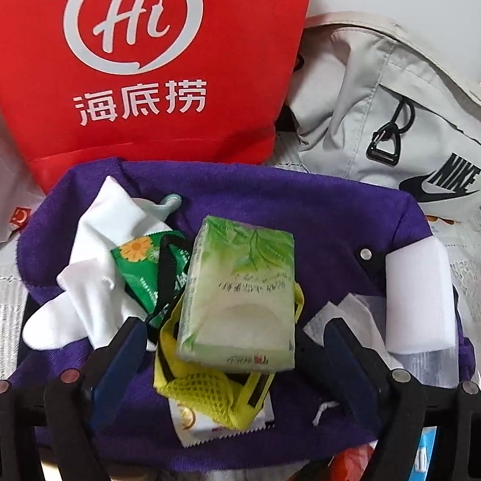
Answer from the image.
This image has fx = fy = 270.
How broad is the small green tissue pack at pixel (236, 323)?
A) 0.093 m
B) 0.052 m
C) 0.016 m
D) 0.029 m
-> B
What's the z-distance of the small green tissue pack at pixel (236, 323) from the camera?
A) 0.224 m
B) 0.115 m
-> B
